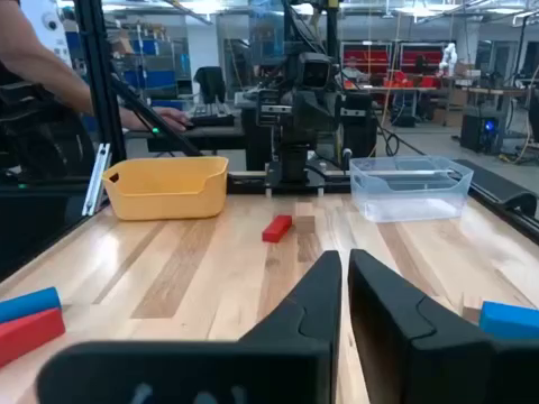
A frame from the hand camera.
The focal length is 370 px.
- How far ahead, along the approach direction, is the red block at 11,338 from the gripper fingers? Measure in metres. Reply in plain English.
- In the pointing direction, the distance still to close between the jaws and the red block at 11,338 is 0.162 m.
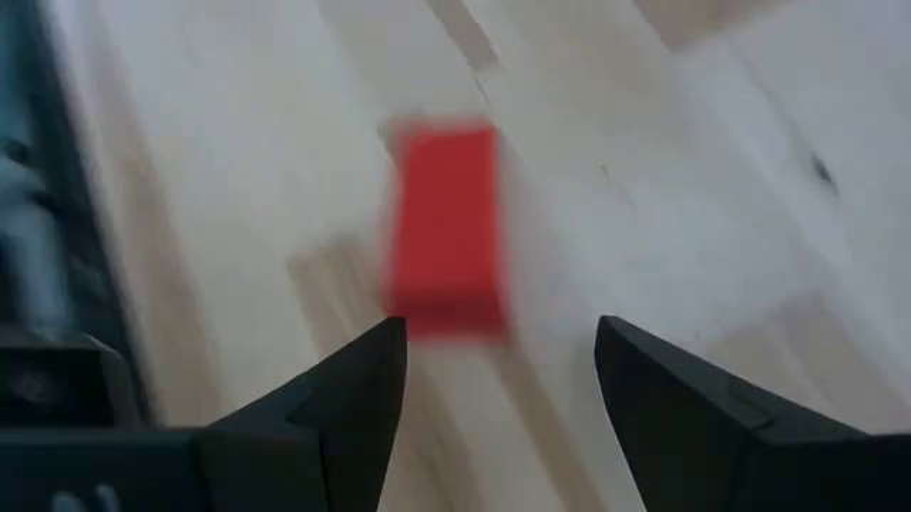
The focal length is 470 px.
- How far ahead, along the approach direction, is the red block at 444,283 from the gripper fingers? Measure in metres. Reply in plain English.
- In the pointing direction, the distance still to close between the jaws and the red block at 444,283 is 0.007 m.
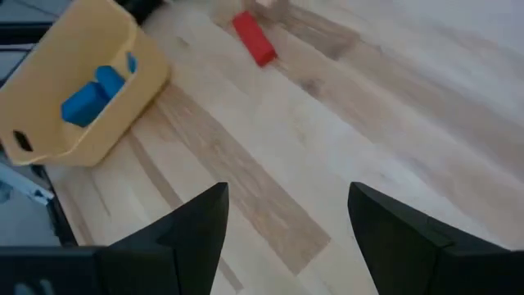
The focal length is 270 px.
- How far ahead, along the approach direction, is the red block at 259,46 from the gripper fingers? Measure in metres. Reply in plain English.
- In the pointing direction, the distance still to close between the jaws and the red block at 259,46 is 0.223 m.
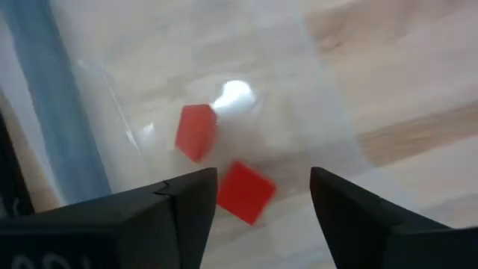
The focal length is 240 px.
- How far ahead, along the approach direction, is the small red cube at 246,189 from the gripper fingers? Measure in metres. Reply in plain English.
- In the pointing direction, the distance still to close between the jaws and the small red cube at 246,189 is 0.034 m.
